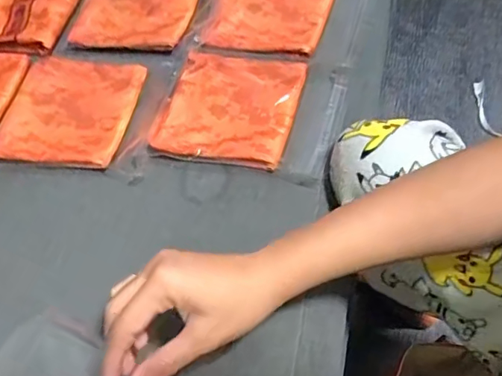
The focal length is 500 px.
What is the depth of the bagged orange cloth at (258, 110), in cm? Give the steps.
Edges: (162, 104), (333, 128)
Actual size ~ 16.0 cm
Size in the image = sqrt((333 - 162)**2 + (128 - 104)**2) = 173 px
Depth = focal length * actual size / size in the image = 500 * 16.0 / 173 = 46.2 cm
